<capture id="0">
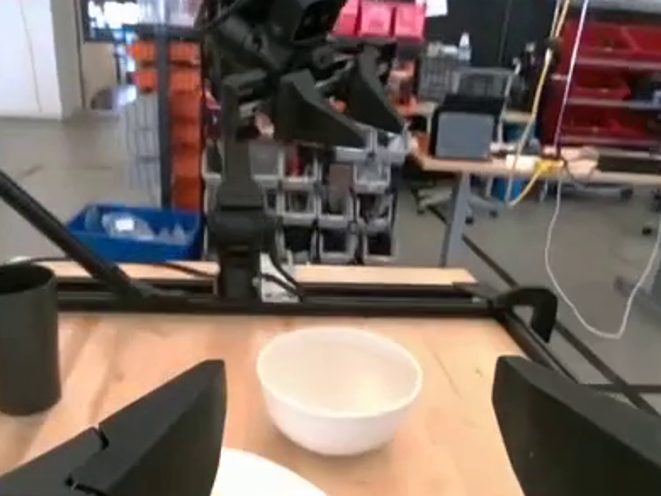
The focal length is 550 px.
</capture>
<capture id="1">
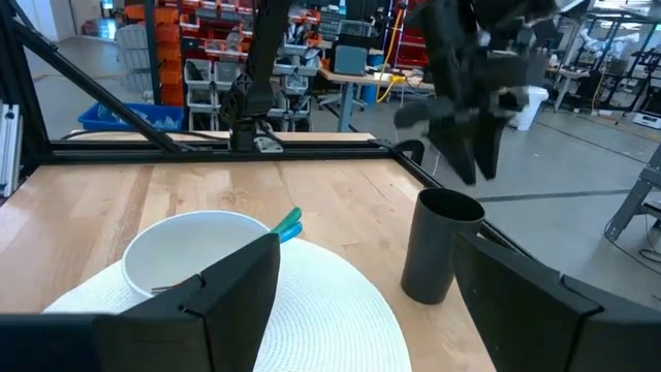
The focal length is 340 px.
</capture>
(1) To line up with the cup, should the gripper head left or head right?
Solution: right
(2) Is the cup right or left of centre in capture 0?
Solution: left
